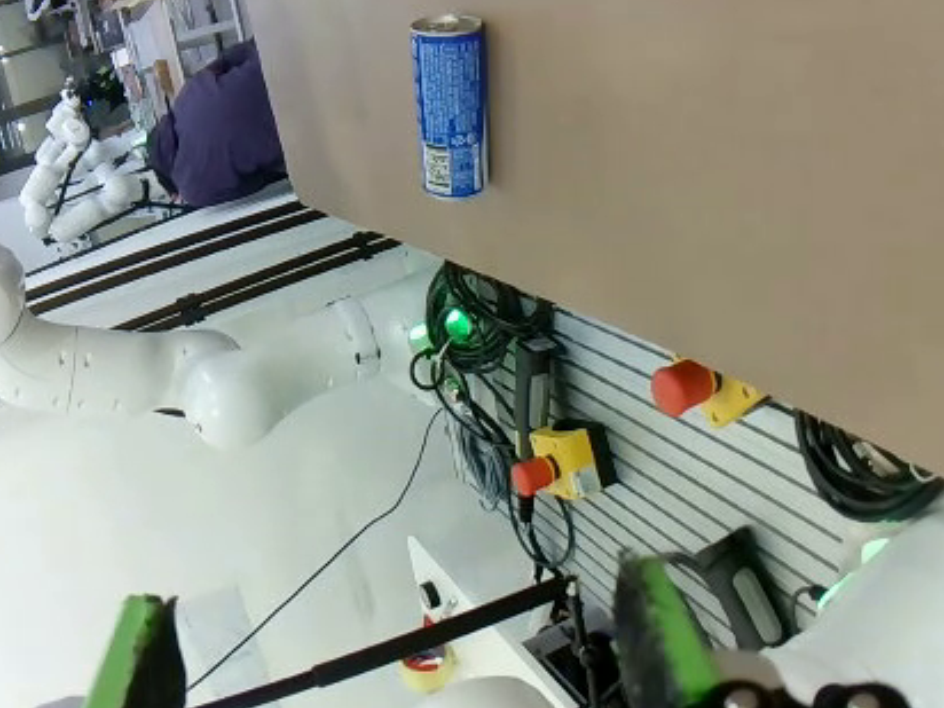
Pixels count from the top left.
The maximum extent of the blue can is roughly 141 millimeters.
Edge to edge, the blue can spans 51 millimeters.
